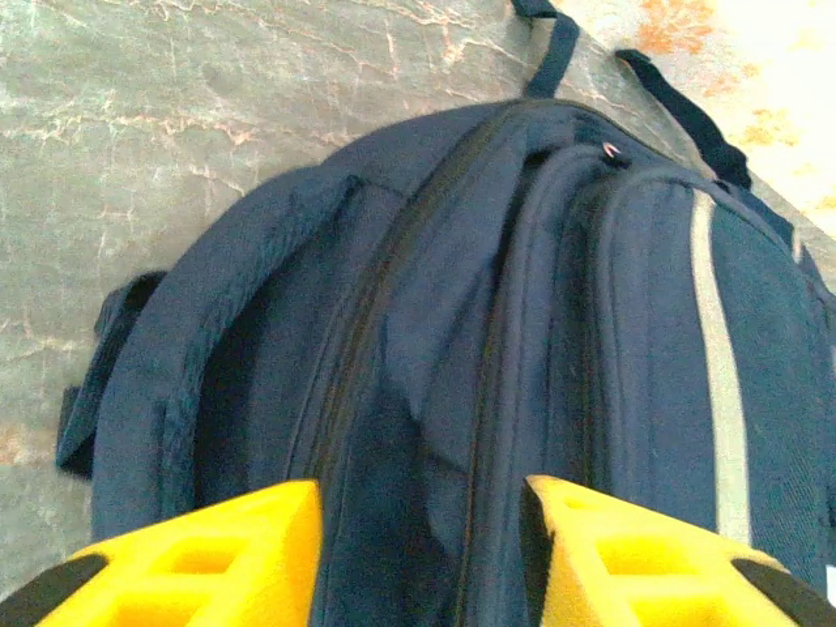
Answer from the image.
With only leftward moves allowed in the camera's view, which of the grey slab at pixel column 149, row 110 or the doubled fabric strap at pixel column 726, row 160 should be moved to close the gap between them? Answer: the doubled fabric strap
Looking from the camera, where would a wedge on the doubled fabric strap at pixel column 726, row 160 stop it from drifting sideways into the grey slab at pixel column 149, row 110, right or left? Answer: left
